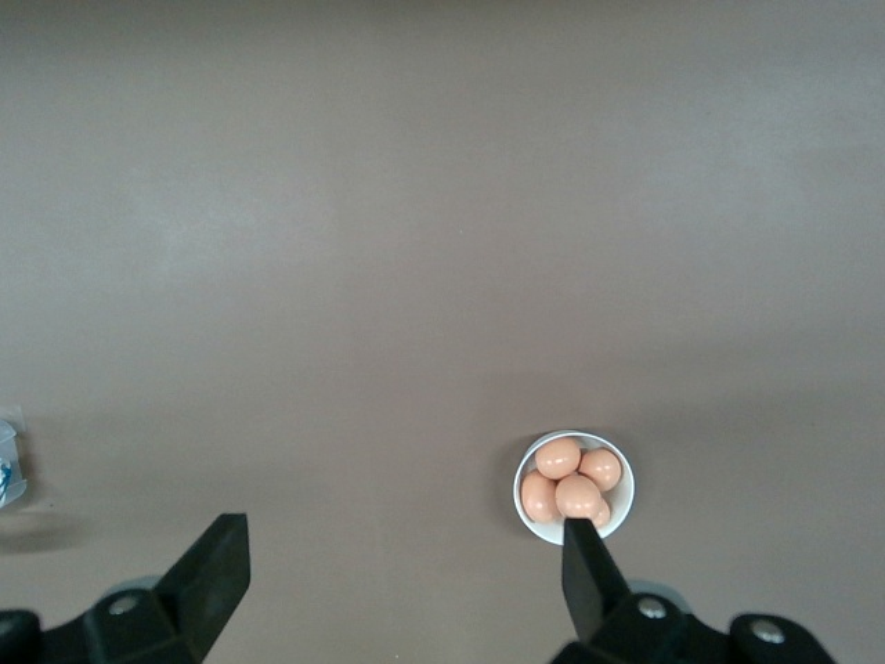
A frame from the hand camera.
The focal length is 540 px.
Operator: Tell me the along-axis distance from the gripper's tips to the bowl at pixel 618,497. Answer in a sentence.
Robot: Projected onto the approach axis, the distance from the fingertips to the bowl at pixel 618,497 comes to 35.8 cm.
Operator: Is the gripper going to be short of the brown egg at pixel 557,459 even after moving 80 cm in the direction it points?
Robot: no
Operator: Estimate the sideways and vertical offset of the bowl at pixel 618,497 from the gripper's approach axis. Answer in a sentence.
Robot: To center the bowl at pixel 618,497 on the tool axis, the gripper moves 18.9 cm right and 14.8 cm down.
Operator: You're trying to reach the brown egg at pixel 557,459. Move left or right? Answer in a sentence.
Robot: With respect to the fingers, the brown egg at pixel 557,459 is located on the right.
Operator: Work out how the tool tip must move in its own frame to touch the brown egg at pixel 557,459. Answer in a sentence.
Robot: Measured from the fingertips in the gripper's frame, the brown egg at pixel 557,459 lies 12.3 cm right, 10.4 cm down and 34.6 cm forward.
